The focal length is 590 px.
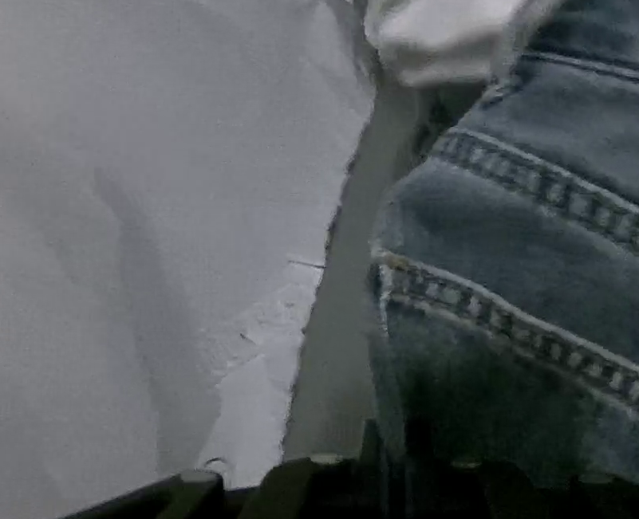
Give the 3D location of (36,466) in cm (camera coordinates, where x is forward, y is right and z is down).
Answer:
(33.3, -18.3, 12.8)

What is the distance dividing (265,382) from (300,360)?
0.030 meters

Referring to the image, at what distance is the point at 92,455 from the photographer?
35.6cm

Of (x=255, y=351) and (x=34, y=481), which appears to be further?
(x=255, y=351)

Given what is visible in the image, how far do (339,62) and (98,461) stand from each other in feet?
1.115

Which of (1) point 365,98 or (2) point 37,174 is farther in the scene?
(1) point 365,98

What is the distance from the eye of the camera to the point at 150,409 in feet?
1.263

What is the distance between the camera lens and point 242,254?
0.424 meters

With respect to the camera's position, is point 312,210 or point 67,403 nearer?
point 67,403

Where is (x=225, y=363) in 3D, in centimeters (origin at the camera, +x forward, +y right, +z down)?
(41.9, -6.8, 7.4)

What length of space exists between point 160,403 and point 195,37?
0.834 ft

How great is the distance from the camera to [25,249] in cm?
34.6

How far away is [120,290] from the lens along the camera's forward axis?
380mm

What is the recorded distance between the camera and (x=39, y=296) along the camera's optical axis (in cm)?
34.9

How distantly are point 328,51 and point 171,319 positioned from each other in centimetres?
23.4

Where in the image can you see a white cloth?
(29, 173)

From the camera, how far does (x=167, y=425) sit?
0.391 metres

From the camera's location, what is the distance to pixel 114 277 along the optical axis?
0.379 meters
